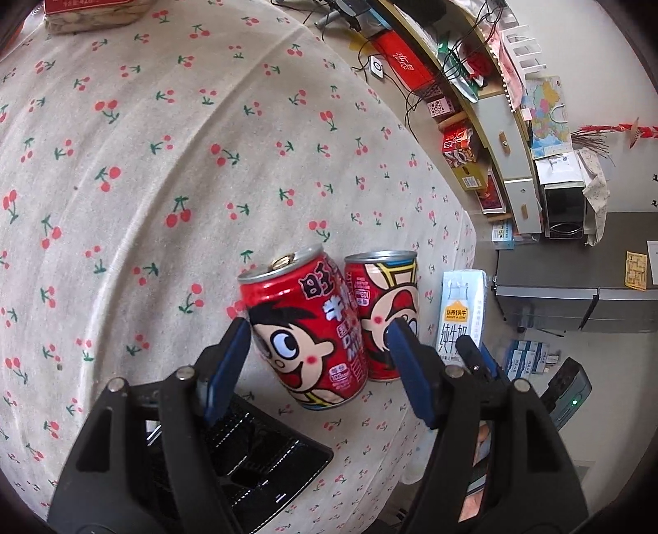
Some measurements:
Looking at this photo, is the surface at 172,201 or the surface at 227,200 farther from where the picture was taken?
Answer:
the surface at 227,200
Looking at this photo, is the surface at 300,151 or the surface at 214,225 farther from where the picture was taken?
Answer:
the surface at 300,151
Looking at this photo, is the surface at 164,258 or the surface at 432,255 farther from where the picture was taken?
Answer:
the surface at 432,255
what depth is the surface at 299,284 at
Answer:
109 millimetres
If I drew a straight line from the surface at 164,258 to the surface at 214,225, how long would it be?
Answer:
33 millimetres
